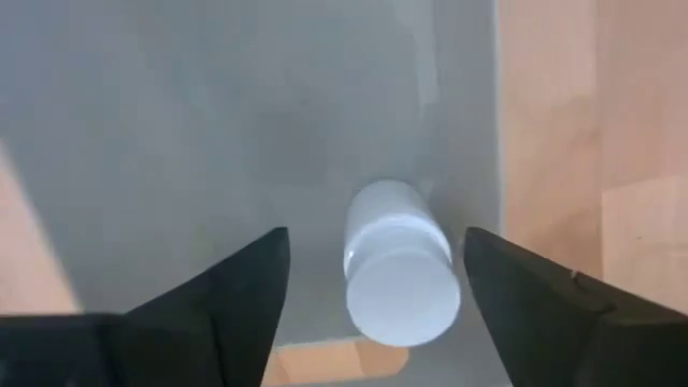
Move the end effector until it points at the white pill bottle located at (x=400, y=267) — how far in each direction, sideways and vertical? -> 0.8 centimetres right / 0.7 centimetres down
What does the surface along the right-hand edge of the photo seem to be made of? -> Light-coloured wood
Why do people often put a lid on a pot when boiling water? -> A lid keeps the heat in, so the water boils faster.
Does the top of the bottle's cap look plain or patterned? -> The top of the cap looks plain, with no visible pattern.
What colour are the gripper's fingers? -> Black
